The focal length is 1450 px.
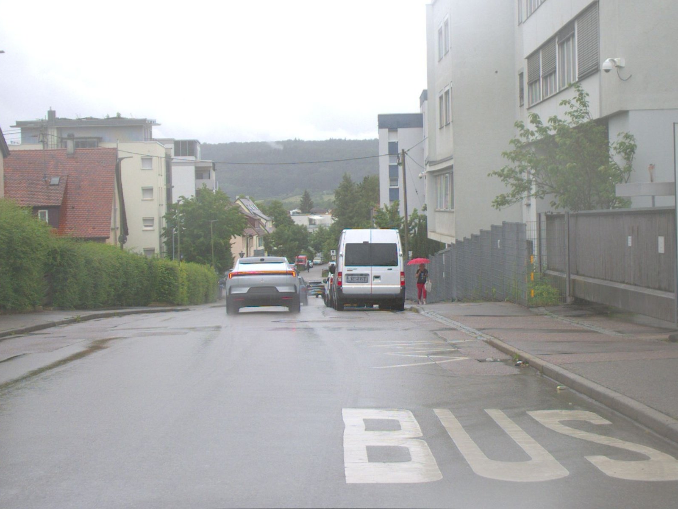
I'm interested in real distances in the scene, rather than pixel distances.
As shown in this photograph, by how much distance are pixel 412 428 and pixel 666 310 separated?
1601cm

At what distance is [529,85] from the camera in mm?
61678

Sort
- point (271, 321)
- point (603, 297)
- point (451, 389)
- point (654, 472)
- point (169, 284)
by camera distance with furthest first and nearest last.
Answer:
point (169, 284), point (271, 321), point (603, 297), point (451, 389), point (654, 472)

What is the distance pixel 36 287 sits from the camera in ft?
125

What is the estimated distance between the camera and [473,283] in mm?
50738

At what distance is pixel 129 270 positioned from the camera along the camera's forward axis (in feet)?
182

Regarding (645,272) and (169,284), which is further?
(169,284)

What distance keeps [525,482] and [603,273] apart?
984 inches

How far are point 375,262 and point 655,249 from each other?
1339 cm

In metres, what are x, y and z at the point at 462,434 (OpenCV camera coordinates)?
(0.99, 1.43, 11.60)

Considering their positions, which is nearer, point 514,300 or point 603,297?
point 603,297

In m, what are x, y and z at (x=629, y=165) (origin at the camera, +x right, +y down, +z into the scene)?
(8.01, -2.43, 40.16)

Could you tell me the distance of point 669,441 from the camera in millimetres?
10967

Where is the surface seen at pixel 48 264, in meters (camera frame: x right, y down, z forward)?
(-7.83, 0.26, 39.12)

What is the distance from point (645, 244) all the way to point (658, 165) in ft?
30.8

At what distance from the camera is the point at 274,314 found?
37388 millimetres

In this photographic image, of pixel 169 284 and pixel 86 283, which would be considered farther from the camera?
pixel 169 284

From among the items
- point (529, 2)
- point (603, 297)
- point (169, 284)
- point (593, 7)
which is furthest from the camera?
point (169, 284)

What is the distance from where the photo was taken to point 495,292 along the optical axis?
43891 millimetres

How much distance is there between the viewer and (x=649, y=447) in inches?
425

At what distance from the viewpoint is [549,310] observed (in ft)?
114

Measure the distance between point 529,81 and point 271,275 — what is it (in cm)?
2759

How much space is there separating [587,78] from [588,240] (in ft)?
40.8
